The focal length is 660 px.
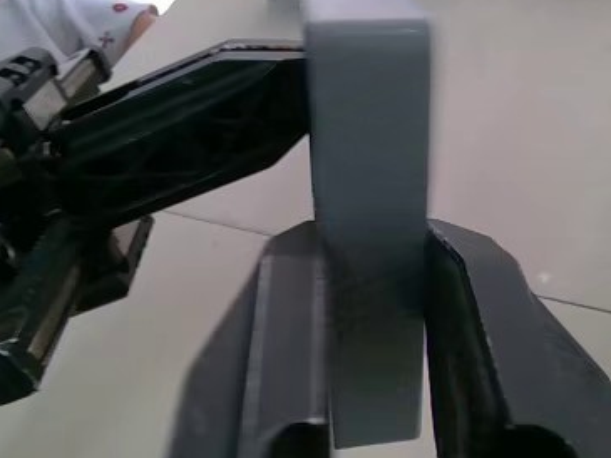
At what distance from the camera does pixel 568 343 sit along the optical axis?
6.7 centimetres

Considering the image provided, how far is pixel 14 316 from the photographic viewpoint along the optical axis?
0.134 metres

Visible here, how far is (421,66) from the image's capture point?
8.0 cm

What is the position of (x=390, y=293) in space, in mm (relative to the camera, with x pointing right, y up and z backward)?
(12, -9, -93)

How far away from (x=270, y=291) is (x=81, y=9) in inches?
45.17

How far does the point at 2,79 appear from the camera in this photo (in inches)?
6.11

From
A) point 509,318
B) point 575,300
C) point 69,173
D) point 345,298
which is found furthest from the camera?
point 575,300

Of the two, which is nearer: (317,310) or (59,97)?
(317,310)

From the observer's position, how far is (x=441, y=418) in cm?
7.7

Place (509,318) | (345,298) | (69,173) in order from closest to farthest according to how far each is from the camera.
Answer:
(509,318) < (345,298) < (69,173)

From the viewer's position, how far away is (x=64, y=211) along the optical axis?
6.16 inches

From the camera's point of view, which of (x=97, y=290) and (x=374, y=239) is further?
(x=97, y=290)

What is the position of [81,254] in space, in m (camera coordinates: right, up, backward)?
(-0.055, -0.006, -0.158)

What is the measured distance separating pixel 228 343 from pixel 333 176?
0.092 feet

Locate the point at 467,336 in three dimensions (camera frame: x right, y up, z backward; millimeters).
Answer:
(17, -12, -69)

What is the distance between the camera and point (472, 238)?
87 mm

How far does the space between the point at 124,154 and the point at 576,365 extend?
11.3 cm

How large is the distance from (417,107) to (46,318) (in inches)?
3.75

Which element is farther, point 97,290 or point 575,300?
point 575,300

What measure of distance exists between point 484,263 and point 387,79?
2.6 centimetres

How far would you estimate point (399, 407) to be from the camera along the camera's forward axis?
10.2 centimetres

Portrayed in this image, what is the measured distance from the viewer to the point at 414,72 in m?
0.081
